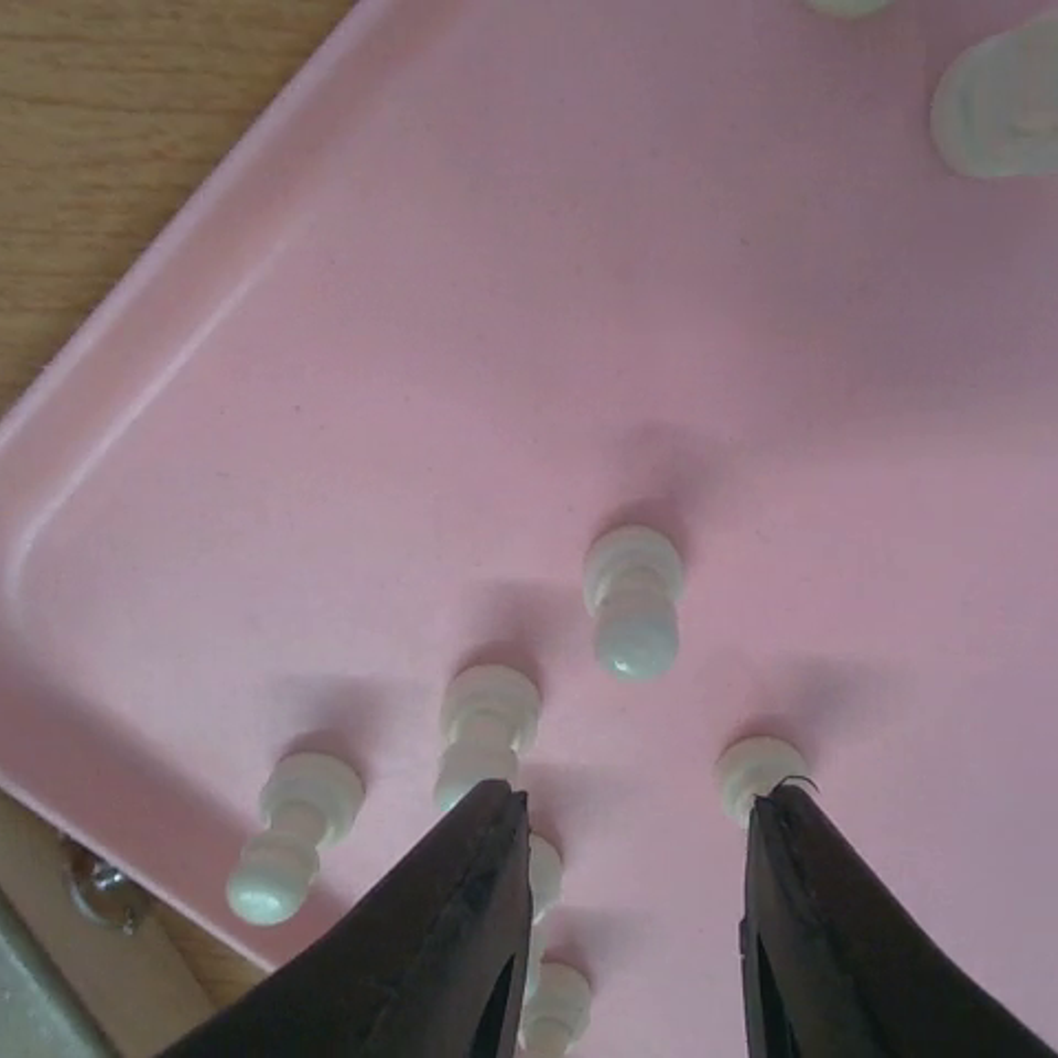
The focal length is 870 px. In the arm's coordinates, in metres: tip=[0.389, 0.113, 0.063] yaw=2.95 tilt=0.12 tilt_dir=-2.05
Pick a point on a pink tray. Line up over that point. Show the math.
Pink tray: at (549, 270)
Where the gripper would land: (637, 637)
Error right in the picture ≈ -0.012 m
Error up in the picture ≈ 0.058 m
Picture right, in the arm's axes = (cos(yaw), sin(yaw)) = (cos(2.95), sin(2.95)) = (-0.982, 0.190)
Picture up, in the arm's axes = (-sin(yaw), cos(yaw)) = (-0.190, -0.982)
Move = error right · picture right + error up · picture up = -0.012 · (-0.982, 0.190) + 0.058 · (-0.190, -0.982) = (0.001, -0.059) m
Target = tip + move = (0.389, 0.113) + (0.001, -0.059) = (0.390, 0.054) m
Distance to move = √(0.001² + (-0.059)²) = 0.059 m
Lined up already (within 0.02 m)? 0.059 ≥ 0.02, so no
